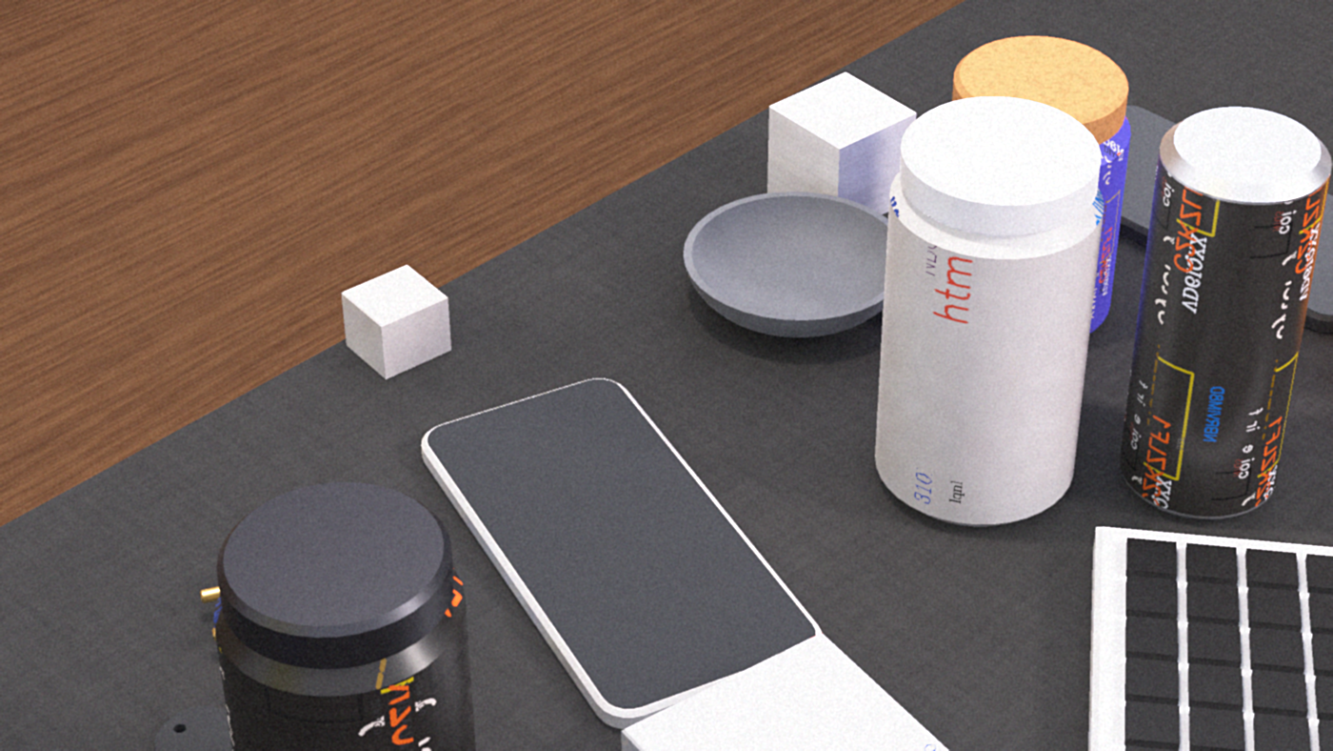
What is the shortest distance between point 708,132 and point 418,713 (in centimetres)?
198.6

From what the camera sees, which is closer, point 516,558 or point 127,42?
point 516,558

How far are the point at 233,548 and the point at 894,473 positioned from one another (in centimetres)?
26.8

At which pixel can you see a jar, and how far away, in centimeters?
(343,625), 65.9 centimeters

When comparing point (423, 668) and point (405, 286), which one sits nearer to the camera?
point (423, 668)

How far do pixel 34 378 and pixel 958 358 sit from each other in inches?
63.98

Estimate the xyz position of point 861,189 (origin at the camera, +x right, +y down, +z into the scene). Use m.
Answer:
(0.075, -0.072, 1.006)

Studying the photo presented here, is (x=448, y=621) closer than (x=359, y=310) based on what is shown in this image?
Yes

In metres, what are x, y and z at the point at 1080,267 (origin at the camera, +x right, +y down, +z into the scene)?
(0.129, -0.034, 0.813)

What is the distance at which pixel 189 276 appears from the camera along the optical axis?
2.44 metres

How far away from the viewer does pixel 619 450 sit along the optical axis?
892mm

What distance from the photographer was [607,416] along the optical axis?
0.91 metres

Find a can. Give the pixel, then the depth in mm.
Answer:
[1222, 310], 817 mm

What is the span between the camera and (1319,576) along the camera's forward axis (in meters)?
0.82

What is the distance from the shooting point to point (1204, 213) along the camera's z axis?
800 mm

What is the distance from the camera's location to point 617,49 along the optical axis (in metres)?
2.77

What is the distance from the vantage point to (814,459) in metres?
0.90

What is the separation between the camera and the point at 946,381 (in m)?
0.83

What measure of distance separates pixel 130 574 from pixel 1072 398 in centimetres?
31.4
